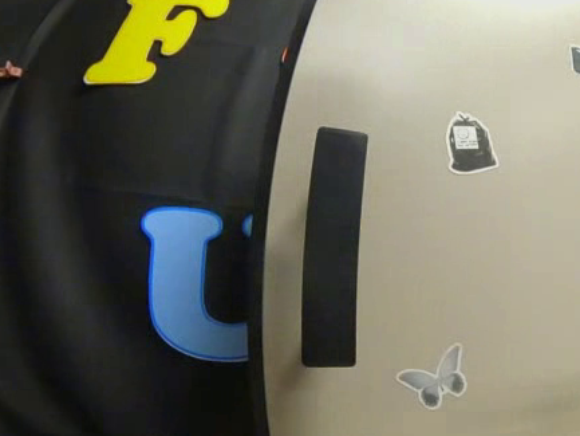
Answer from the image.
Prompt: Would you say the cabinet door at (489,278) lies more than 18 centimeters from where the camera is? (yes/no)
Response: Yes

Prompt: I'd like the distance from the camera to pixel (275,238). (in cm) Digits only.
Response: 32.9

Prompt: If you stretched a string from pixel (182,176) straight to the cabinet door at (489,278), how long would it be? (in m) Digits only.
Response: 0.658

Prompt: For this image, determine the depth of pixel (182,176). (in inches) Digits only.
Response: 32.6

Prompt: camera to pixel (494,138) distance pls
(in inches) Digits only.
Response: 12.8

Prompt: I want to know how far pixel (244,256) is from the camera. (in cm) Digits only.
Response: 78.9

